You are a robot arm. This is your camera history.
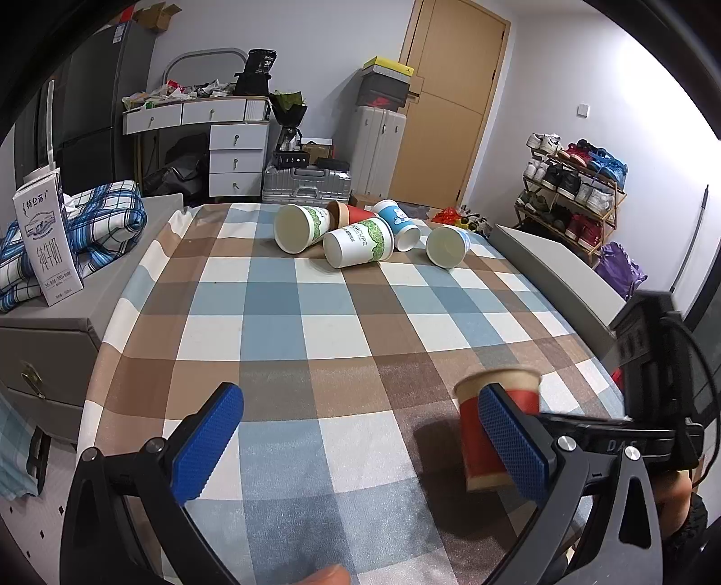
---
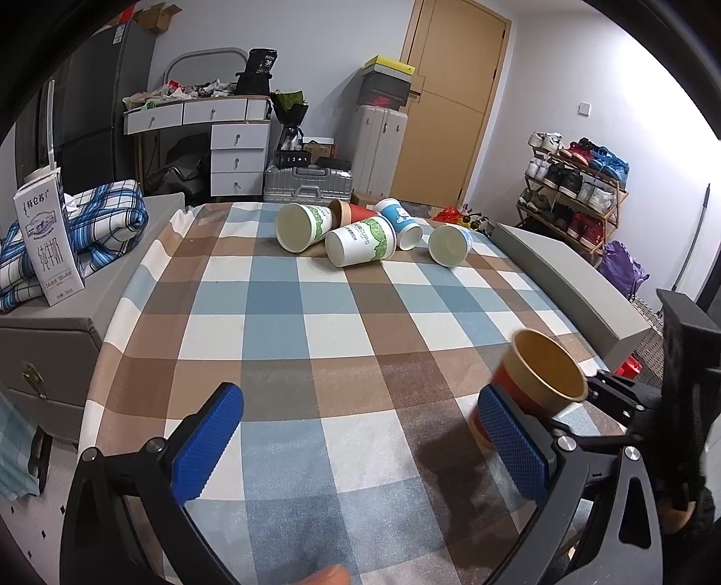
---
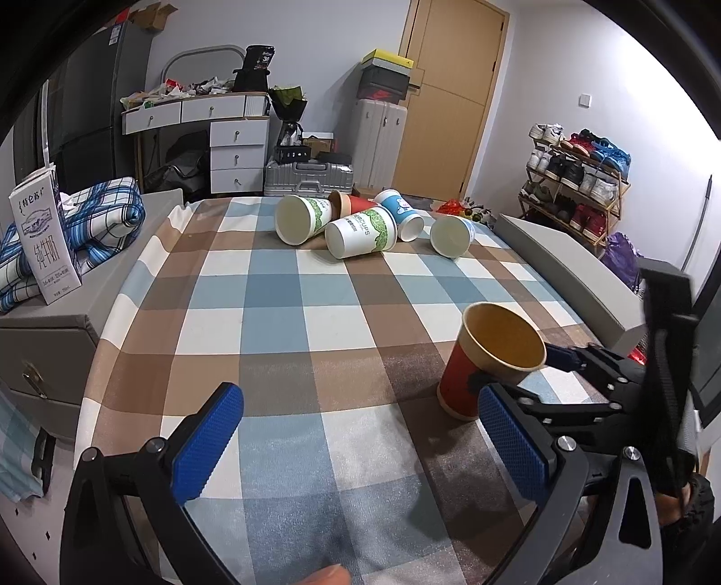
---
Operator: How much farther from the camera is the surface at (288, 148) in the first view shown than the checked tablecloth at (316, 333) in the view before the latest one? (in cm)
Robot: 102.2
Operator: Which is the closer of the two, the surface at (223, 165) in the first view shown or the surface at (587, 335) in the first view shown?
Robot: surface at (587, 335) in the first view shown
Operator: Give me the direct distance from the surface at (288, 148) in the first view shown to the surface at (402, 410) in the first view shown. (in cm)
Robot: 150.0
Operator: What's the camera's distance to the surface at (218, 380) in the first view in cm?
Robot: 20.7
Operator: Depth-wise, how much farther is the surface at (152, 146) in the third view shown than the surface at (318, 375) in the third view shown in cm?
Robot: 108.9
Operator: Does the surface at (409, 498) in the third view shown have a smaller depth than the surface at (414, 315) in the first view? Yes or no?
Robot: Yes.
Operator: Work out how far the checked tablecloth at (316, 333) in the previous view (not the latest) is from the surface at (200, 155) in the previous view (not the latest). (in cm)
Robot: 178.7
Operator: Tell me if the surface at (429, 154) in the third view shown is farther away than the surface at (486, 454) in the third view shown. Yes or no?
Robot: Yes.
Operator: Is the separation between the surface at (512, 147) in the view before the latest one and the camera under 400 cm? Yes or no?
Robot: Yes.
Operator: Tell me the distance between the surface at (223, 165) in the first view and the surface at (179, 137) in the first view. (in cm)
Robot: 61.0
